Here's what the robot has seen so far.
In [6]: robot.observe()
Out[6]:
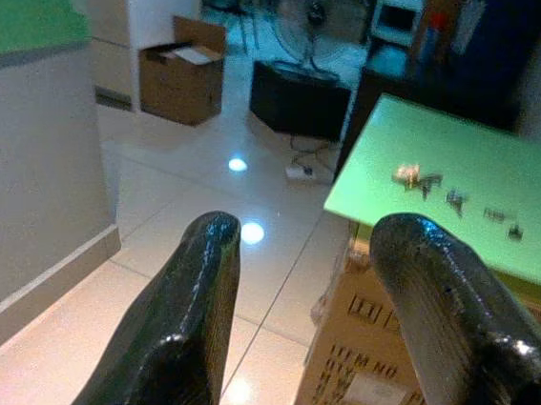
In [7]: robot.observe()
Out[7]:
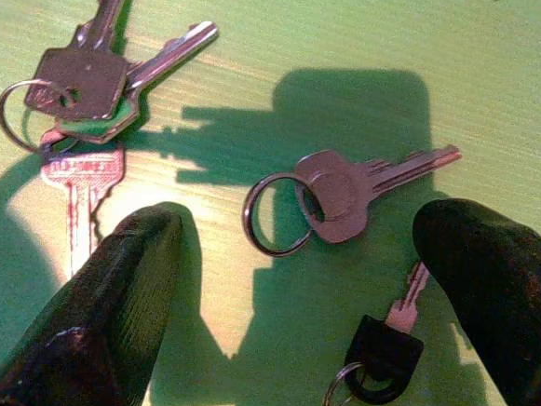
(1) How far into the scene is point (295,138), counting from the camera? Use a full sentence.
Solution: Measured from the camera, point (295,138) is 4 inches away.
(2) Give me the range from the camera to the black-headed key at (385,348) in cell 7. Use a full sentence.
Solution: The black-headed key at (385,348) in cell 7 has a depth from the camera of 4 inches.
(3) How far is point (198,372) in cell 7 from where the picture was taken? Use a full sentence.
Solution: Point (198,372) in cell 7 sits 4 inches from the camera.
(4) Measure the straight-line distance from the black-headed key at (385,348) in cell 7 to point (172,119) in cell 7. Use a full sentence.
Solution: The distance of the black-headed key at (385,348) in cell 7 from point (172,119) in cell 7 is about 3 inches.
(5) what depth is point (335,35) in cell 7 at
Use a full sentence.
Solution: Seen from the camera, point (335,35) in cell 7 lies at a depth of 5 inches.
